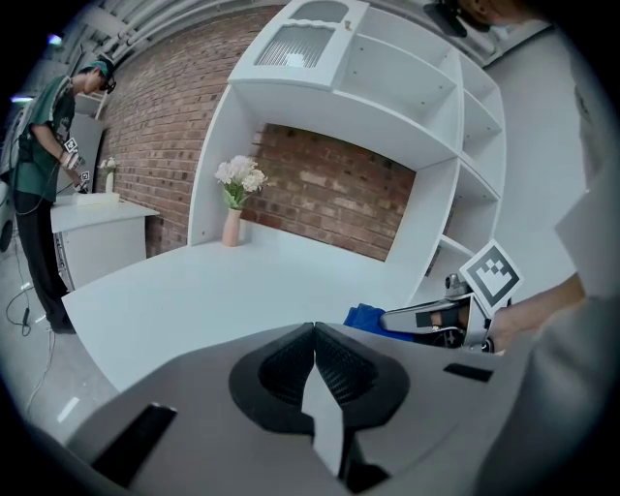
nearer of the spot at x=366, y=206 and the cloth at x=365, y=317 = cloth at x=365, y=317
nearest pick (the spot at x=401, y=191, the spot at x=405, y=134) = spot at x=405, y=134
depth of the spot at x=257, y=214 (centimeters) = 64.8
deeper of the spot at x=408, y=251 and the spot at x=378, y=261 = spot at x=378, y=261
depth of the spot at x=241, y=148 (centimeters) = 44.9
